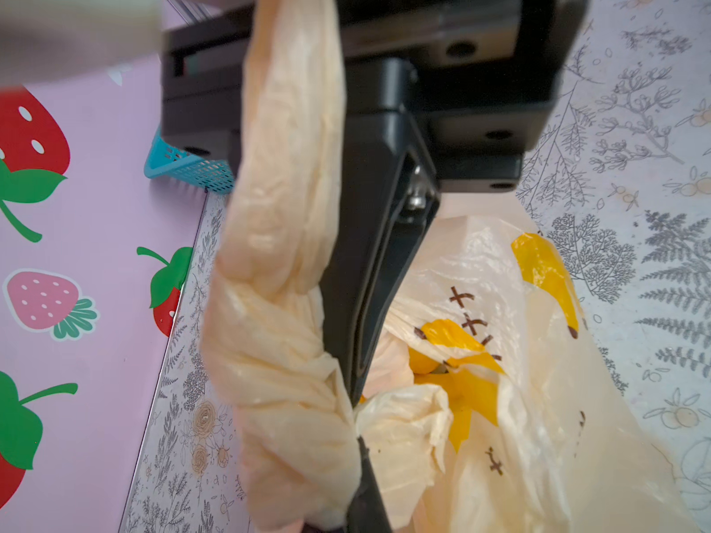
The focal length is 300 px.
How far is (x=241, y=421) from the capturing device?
0.063m

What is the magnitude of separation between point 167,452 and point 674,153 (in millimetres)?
601

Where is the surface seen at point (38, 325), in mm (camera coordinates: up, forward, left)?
(-68, 351, 389)

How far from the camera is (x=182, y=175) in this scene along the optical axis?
0.444m

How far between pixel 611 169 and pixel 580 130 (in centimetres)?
4.6

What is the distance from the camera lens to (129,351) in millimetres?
431

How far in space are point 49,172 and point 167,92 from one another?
0.464m

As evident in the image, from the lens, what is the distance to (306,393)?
0.066 meters

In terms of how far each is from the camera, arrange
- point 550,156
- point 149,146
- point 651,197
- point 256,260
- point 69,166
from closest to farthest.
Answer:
point 256,260, point 651,197, point 550,156, point 69,166, point 149,146

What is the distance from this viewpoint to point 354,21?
0.214ft

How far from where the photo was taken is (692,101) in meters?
0.251

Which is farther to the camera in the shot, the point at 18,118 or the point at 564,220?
the point at 18,118

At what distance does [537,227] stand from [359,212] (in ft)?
0.848

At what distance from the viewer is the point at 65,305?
376mm

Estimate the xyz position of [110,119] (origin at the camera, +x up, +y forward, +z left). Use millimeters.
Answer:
(210, 453, 373)

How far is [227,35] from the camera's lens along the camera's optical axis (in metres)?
0.074

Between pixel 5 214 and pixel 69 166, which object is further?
pixel 69 166

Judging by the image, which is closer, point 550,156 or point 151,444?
point 550,156

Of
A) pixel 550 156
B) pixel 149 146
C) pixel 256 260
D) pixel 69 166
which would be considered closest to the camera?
pixel 256 260

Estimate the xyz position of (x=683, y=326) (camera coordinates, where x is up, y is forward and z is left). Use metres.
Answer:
(-0.038, 0.205, -0.221)

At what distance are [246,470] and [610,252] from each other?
0.288m

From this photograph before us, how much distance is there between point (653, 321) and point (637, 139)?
144 millimetres

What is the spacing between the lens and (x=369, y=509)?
0.205ft
